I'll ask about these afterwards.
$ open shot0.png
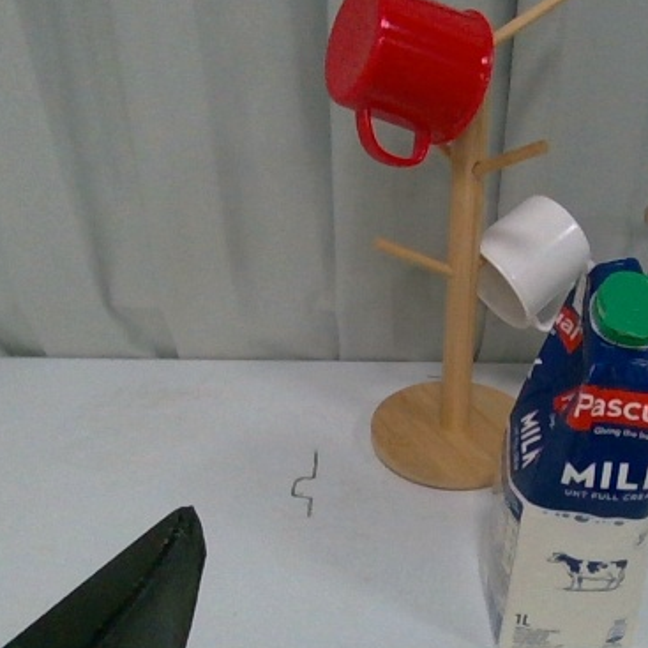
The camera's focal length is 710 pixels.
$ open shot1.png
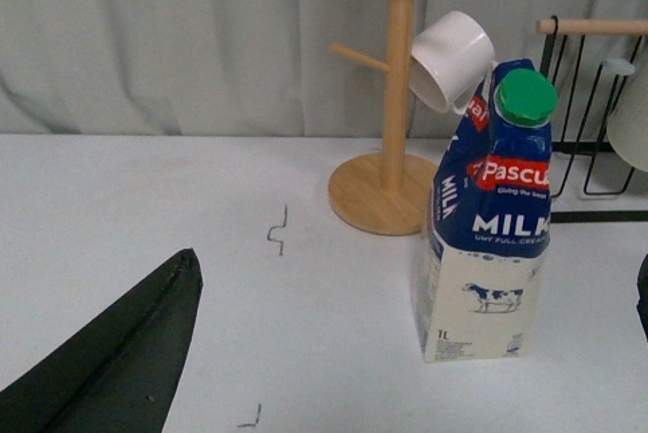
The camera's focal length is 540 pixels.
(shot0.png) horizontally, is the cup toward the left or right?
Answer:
right
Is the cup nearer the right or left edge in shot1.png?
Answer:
right
